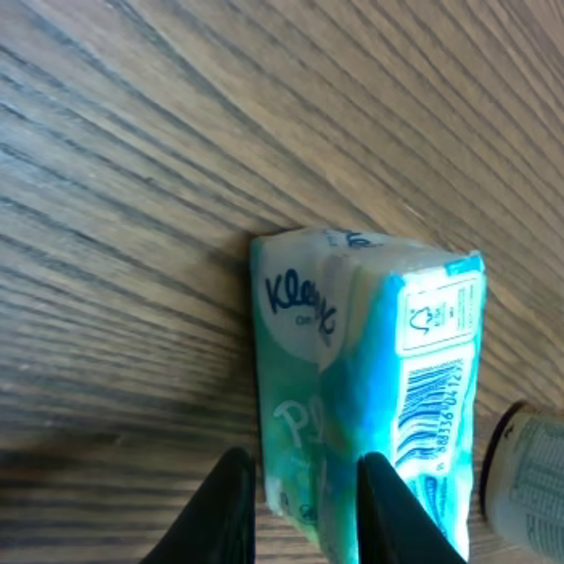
The teal plastic Kleenex tissue pack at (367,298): lateral and vertical shift needed to align the TCP?
right: 0.8 cm, up: 3.1 cm
